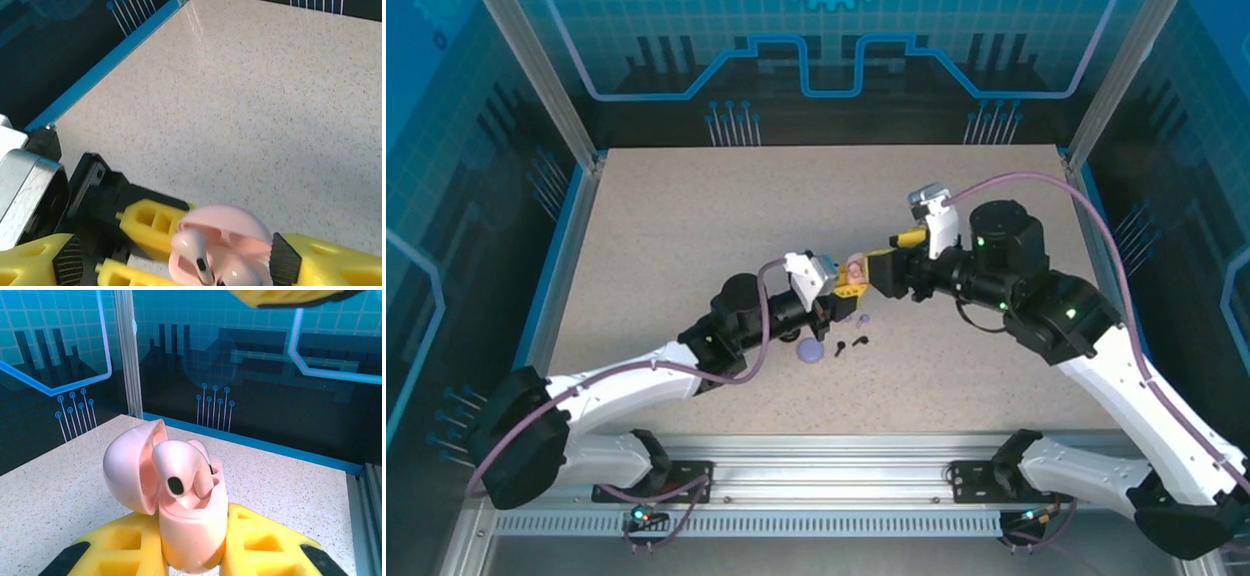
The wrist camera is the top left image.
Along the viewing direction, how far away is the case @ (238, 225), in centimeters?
15.5 centimeters.
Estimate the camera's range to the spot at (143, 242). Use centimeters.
18.4 centimeters.
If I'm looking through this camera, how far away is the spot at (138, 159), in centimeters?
59.9 centimeters.
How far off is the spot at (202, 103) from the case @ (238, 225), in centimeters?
49.3 centimeters.
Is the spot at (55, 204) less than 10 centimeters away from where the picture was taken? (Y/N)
N.
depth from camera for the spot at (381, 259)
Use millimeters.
75 millimeters.
